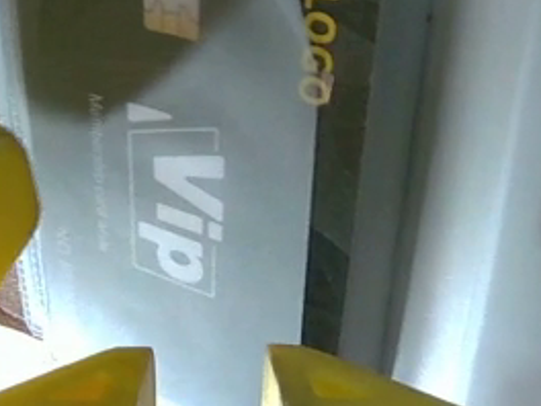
Operator: what depth is pixel <525, 220> at
Roughly is fine.
Robot: 4 inches
Operator: Checking: how far is pixel <531, 335> from pixel <244, 392>? Roughly is fine.
Robot: 2 inches
Operator: So how far away from us is pixel <533, 329> in this picture? Roughly is fine.
Robot: 4 inches
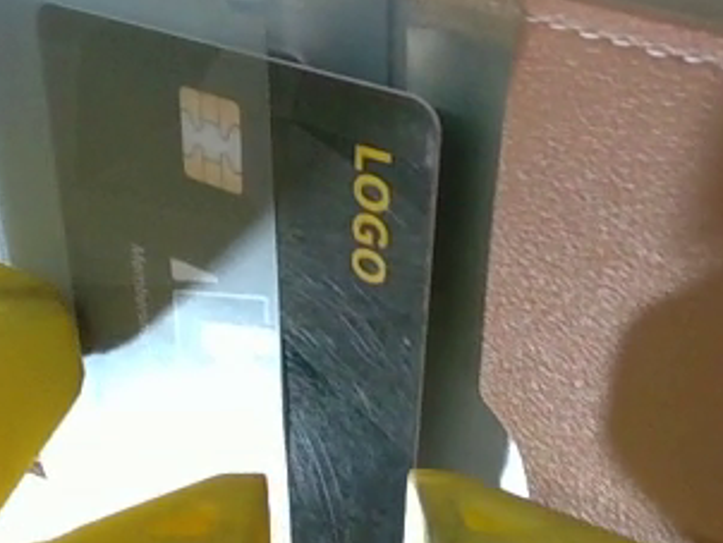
Operator: what depth is pixel <369, 80> at
Roughly is fine.
Robot: 4 inches
Operator: Checking: how far is pixel <113, 278> from pixel <649, 484>? Roughly is fine.
Robot: 3 inches
Operator: So how far away from us is pixel <53, 214> in this picture? Roughly is fine.
Robot: 5 inches
